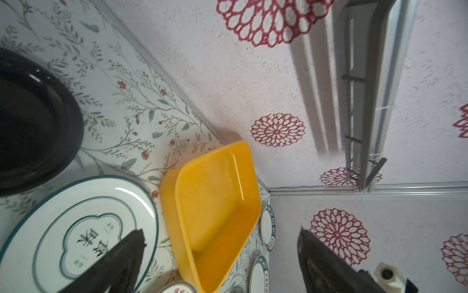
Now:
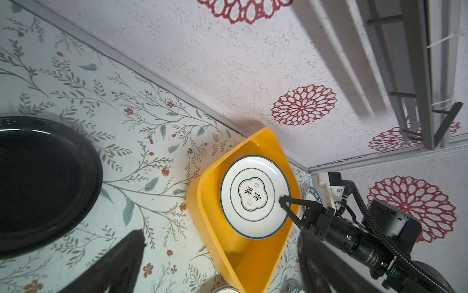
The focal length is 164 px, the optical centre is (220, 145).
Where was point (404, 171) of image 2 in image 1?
[341, 205]
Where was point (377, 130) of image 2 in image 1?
[328, 167]
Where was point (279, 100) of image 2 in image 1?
[260, 120]
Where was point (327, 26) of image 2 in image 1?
[312, 71]
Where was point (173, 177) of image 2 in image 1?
[151, 163]
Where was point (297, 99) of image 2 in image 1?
[275, 123]
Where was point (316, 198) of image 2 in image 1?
[270, 216]
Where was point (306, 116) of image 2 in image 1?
[278, 140]
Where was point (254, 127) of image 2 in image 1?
[232, 138]
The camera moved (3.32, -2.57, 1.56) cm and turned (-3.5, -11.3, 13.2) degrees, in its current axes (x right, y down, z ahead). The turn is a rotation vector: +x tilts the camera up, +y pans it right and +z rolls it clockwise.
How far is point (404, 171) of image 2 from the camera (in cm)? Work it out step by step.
Same point in image 1: (341, 205)
Lens distortion: small
With the camera's turn undone = (341, 205) rotated by (3.5, 11.3, -13.2) degrees = (410, 166)
Disparity in x = 410 - 404 = 6 px, too small to triangulate
Depth ≈ 61.4 cm
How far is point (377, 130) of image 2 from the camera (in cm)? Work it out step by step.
Same point in image 1: (328, 167)
Lens distortion: small
With the camera's turn undone = (328, 167) rotated by (3.5, 11.3, -13.2) degrees = (383, 126)
Disparity in x = 383 - 377 = 6 px, too small to triangulate
Depth ≈ 54.6 cm
